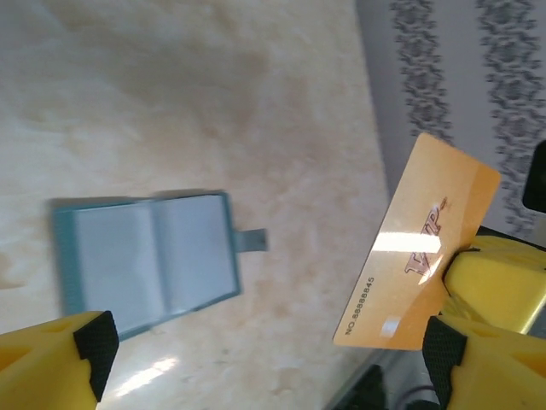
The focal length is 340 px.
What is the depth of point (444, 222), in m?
0.132
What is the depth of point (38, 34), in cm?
23.3
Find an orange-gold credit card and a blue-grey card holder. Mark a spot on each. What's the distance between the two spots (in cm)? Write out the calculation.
Orange-gold credit card: pixel (446, 190), depth ~ 12.8 cm
Blue-grey card holder: pixel (152, 260), depth ~ 27.2 cm
Offset across the image ~ 17.0 cm
Depth offset = 27.2 - 12.8 = 14.4 cm
Straight-line distance = sqrt(offset across the image**2 + depth offset**2) = sqrt(17.0**2 + 14.4**2) = 22.3 cm
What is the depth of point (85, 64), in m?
0.254
